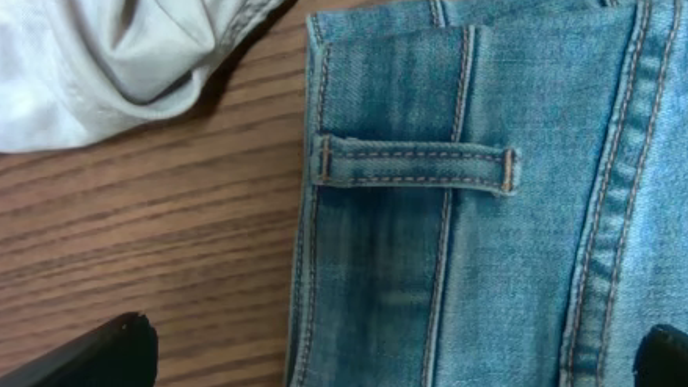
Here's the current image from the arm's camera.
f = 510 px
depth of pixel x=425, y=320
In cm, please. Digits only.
12.8
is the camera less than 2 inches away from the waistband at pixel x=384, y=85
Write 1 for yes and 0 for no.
0
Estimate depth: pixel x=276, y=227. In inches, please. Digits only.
6.7
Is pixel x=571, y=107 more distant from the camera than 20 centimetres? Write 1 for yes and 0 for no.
0
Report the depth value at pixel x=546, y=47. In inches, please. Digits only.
4.7
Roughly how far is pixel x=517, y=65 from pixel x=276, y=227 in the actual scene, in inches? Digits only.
3.6
